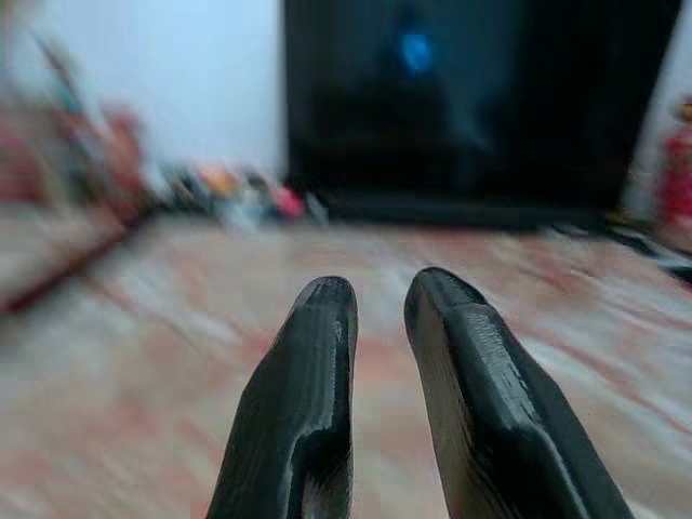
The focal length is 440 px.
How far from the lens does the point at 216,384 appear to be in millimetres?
422

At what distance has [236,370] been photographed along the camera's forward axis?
1.443ft

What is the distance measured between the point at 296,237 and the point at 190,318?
1.085 ft

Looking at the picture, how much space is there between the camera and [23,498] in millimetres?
312

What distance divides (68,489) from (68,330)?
24.4 centimetres

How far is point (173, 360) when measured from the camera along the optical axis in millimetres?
456

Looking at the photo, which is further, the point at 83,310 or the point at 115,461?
the point at 83,310

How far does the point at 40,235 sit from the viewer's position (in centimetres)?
83.2

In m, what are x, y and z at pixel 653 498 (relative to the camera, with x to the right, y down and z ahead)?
(0.212, 0.166, 0.306)

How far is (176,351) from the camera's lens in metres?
0.470

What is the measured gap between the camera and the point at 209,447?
353 mm

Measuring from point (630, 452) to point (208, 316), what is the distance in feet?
1.463

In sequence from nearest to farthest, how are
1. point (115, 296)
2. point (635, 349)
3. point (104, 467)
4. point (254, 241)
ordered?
point (104, 467), point (635, 349), point (115, 296), point (254, 241)

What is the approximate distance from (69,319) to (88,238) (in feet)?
1.120

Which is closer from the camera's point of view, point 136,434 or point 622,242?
point 136,434

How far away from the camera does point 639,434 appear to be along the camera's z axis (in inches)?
14.16

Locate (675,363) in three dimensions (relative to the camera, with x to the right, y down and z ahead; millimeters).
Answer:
(331, 104, 443)

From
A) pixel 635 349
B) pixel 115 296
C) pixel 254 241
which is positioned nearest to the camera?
pixel 635 349

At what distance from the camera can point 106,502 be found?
308 millimetres

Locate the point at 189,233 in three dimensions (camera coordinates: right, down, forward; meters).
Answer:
(-0.308, -0.055, 0.843)

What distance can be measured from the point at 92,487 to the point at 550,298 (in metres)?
0.528

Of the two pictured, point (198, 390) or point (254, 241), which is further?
point (254, 241)

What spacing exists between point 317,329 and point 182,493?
0.313m
